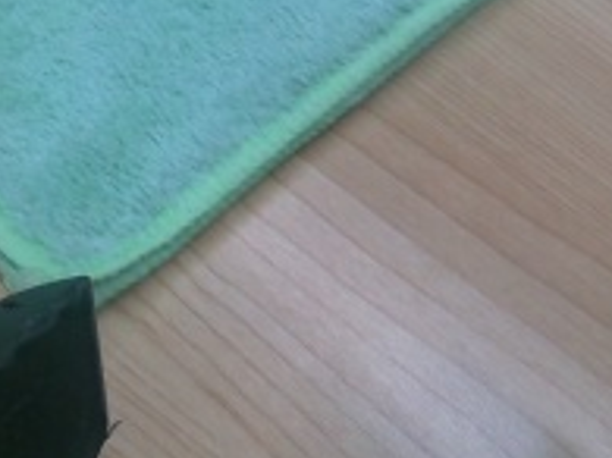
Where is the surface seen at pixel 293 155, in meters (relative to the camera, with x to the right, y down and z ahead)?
(-0.002, -0.018, 0.167)

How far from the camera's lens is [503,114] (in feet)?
0.56

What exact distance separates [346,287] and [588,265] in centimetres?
5.4

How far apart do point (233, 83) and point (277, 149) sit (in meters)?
0.02

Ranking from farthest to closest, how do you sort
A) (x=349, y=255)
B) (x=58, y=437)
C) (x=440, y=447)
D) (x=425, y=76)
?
(x=425, y=76), (x=349, y=255), (x=440, y=447), (x=58, y=437)

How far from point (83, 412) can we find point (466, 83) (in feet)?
0.42

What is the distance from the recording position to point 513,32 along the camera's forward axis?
0.598ft

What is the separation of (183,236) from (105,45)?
0.207 feet

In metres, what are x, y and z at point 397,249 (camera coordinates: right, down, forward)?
(0.021, 0.005, 0.152)

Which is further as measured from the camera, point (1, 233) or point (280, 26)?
point (280, 26)

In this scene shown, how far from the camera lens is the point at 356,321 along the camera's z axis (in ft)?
0.47

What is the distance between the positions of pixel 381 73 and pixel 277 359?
0.259 ft

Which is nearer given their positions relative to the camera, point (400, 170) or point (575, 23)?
point (400, 170)

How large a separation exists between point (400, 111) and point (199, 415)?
0.09 meters

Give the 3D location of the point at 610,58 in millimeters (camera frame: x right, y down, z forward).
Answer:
(81, -45, 176)

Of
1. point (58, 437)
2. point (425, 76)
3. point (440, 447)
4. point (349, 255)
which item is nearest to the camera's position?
point (58, 437)

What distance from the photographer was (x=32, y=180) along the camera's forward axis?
0.16m

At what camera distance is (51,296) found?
0.08 m

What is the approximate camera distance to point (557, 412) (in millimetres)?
132

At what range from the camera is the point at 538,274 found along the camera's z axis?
0.15 meters

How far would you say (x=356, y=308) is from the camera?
146 mm

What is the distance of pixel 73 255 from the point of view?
5.97 inches

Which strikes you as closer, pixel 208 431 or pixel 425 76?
pixel 208 431
